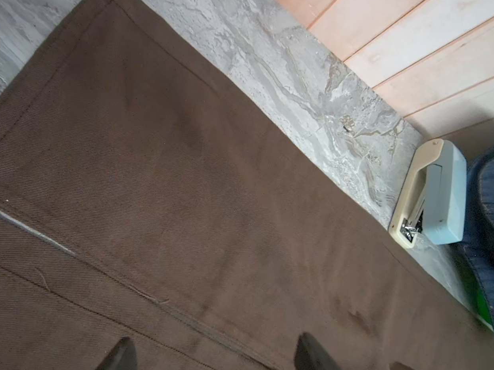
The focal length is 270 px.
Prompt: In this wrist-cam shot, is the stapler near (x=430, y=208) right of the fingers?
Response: Yes.

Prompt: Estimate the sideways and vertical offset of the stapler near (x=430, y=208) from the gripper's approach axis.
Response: 27.1 cm to the right, then 7.0 cm down.

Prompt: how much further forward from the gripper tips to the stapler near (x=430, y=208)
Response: 22.6 cm.

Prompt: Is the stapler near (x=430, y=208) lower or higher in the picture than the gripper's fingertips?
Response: Higher.

